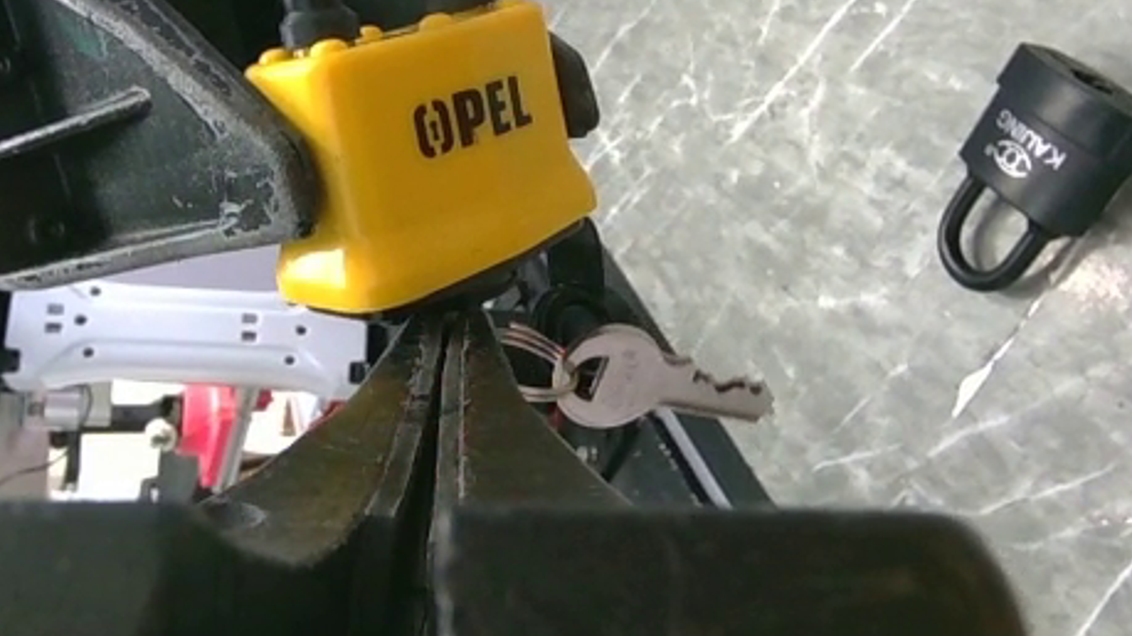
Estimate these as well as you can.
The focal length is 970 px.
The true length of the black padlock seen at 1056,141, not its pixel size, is 89 mm.
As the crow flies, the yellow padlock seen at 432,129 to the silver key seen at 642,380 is 58 mm.
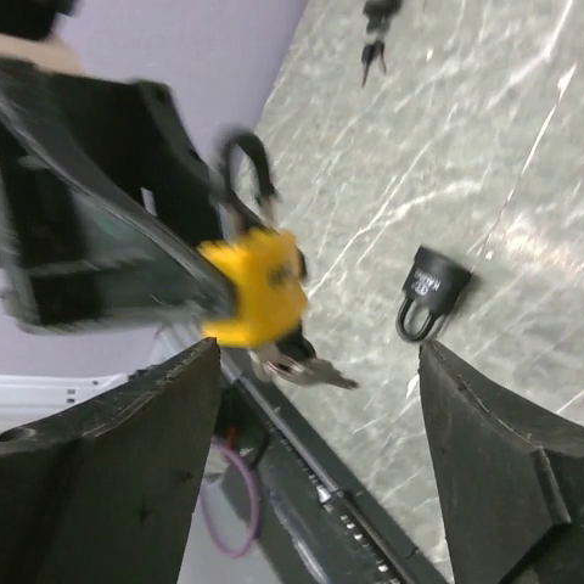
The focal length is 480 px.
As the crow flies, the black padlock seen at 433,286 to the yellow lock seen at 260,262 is 284 mm.
